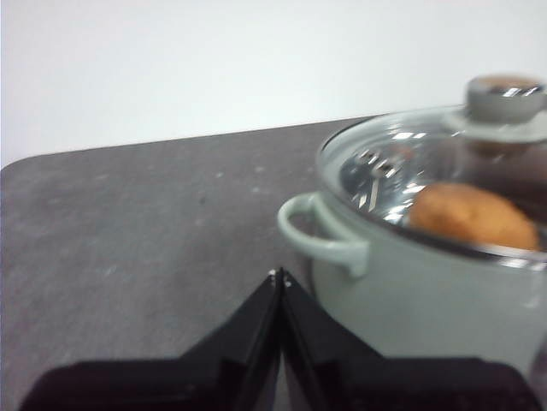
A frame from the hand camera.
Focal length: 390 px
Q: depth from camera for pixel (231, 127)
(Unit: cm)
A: About 78.7 cm from the camera.
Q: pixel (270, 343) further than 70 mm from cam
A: Yes
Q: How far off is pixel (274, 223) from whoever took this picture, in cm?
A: Pixel (274, 223) sits about 48.5 cm away.
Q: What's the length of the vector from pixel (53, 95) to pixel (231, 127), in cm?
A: Roughly 32.0 cm.
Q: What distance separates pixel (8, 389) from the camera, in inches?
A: I'd say 11.7 in.
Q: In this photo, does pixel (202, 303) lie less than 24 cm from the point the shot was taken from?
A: No
